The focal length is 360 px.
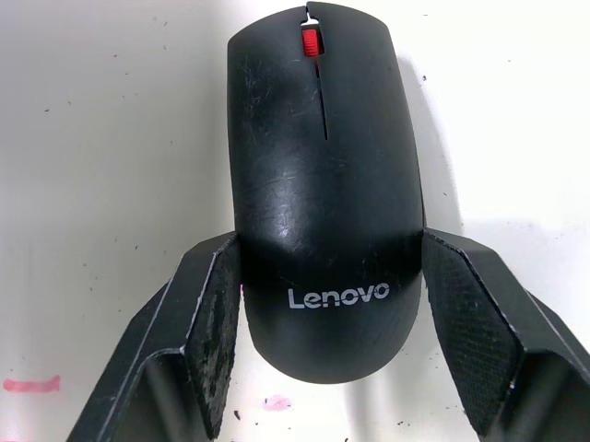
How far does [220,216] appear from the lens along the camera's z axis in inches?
5.31

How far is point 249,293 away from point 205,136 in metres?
0.069

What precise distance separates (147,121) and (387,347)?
11.9 cm

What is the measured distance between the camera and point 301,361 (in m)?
0.092

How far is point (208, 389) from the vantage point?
0.214ft

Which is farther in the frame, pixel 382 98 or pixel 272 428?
pixel 272 428

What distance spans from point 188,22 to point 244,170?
8.4 centimetres

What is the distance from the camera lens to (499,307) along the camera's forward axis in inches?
2.40

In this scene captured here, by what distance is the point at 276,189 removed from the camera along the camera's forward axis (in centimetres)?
9.3

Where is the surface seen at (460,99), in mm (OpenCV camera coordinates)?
(62, -44, 134)

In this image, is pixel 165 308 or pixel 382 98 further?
pixel 382 98

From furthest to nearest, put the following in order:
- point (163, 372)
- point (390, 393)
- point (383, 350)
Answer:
point (390, 393) > point (383, 350) > point (163, 372)

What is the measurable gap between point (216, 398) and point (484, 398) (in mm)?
50

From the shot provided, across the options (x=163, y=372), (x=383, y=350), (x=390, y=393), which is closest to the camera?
(x=163, y=372)

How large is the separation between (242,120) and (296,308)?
0.055m

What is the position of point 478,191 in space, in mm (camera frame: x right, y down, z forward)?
(67, -10, 130)

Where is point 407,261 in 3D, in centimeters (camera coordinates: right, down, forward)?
(3.0, 1.1, 9.4)

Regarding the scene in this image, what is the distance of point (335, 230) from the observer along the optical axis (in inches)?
3.50

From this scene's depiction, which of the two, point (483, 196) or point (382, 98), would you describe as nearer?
point (382, 98)

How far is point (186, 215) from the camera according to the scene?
0.446ft

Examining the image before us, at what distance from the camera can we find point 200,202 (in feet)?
0.446

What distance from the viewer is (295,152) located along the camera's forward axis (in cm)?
9.4
